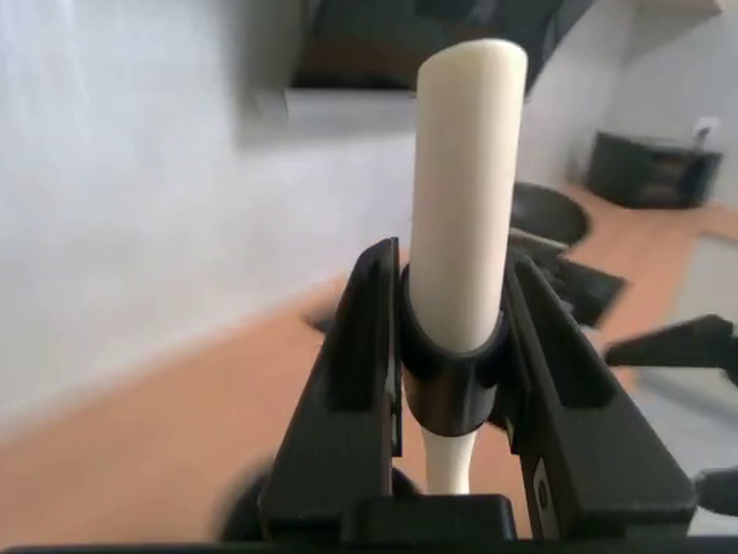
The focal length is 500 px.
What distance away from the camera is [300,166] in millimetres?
805

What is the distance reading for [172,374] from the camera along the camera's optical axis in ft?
2.368

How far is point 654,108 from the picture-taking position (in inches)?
61.03

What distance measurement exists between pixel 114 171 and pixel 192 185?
0.103 meters

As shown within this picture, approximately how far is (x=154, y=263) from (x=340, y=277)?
39.7 cm

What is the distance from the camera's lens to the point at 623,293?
0.918 m

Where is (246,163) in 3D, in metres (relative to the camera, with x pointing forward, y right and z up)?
(0.717, -0.171, 0.159)

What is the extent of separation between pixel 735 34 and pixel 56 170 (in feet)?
5.302

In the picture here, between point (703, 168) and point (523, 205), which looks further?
point (703, 168)

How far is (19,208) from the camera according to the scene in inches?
20.28

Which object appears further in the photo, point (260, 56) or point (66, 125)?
point (260, 56)

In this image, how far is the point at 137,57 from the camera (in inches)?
21.72

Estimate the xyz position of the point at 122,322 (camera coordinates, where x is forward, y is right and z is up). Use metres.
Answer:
(0.649, -0.311, -0.058)

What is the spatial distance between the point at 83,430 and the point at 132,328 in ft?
0.435

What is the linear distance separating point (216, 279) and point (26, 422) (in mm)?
282

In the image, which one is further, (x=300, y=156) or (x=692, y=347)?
(x=300, y=156)

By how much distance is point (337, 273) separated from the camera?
3.234 feet

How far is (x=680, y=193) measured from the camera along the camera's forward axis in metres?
1.511

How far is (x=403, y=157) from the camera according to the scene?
3.343ft

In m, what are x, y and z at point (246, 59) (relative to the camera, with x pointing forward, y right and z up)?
(0.656, -0.157, 0.280)

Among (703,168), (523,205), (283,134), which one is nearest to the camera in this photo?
(283,134)

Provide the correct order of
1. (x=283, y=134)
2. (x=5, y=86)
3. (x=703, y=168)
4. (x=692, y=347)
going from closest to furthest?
(x=692, y=347) < (x=5, y=86) < (x=283, y=134) < (x=703, y=168)

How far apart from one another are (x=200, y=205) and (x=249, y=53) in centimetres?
20.8
